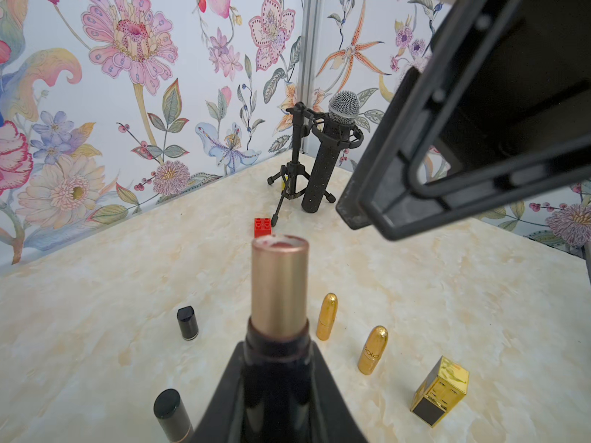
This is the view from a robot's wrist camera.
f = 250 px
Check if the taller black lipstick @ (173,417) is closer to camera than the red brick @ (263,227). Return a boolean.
true
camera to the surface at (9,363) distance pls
26.7 centimeters
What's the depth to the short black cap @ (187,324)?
29.6 centimeters
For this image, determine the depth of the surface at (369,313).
36.9 centimeters
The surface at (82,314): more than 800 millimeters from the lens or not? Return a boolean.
false
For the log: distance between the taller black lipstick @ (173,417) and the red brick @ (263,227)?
31.3 centimeters
